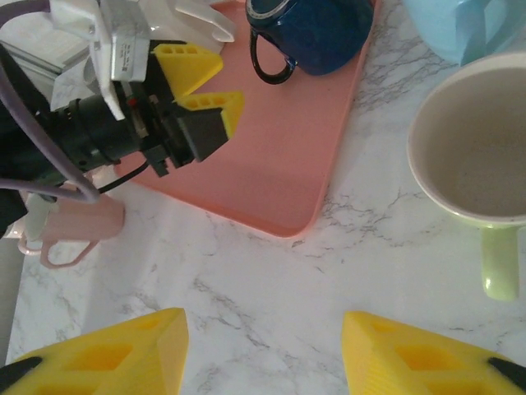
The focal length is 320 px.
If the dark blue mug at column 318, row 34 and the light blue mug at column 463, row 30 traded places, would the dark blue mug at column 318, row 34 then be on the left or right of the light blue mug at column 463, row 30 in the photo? right
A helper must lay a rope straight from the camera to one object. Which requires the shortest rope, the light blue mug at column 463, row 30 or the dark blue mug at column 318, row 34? the light blue mug
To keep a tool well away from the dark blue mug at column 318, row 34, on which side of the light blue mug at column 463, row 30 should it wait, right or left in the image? right
